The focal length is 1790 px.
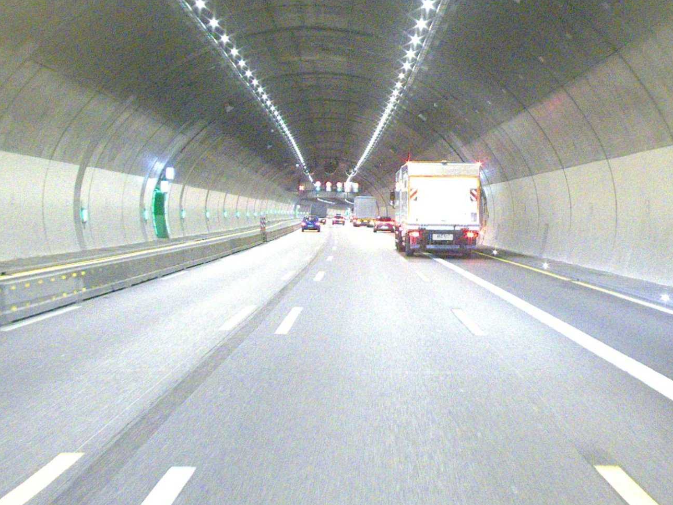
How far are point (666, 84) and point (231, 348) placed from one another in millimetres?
18513

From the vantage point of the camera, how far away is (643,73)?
123ft

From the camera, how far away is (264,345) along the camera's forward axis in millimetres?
20061

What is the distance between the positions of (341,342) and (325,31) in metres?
45.9

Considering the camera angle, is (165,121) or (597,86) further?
(165,121)

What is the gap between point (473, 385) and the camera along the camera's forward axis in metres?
15.9

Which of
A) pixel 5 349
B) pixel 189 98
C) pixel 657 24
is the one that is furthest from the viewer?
pixel 189 98

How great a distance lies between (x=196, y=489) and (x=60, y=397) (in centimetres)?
509

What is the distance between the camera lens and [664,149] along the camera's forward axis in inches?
1584

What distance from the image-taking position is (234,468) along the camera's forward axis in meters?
10.6

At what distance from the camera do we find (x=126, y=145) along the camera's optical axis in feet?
227

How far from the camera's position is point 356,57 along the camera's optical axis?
7671 centimetres

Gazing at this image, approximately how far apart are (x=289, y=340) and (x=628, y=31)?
17.1m

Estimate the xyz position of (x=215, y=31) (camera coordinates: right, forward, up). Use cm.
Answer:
(-398, 5897, 723)

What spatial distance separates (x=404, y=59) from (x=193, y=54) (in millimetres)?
12733

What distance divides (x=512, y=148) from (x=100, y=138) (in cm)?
2039

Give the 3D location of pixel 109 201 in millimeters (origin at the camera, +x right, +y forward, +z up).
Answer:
(-8685, 68902, 1935)

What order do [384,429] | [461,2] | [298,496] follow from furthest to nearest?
[461,2], [384,429], [298,496]

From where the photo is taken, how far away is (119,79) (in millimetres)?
56656

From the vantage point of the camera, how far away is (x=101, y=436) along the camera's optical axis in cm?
1214

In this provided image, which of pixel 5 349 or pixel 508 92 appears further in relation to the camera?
pixel 508 92

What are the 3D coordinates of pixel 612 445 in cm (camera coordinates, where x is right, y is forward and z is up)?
(182, 1177, -126)

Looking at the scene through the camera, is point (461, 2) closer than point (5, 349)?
No
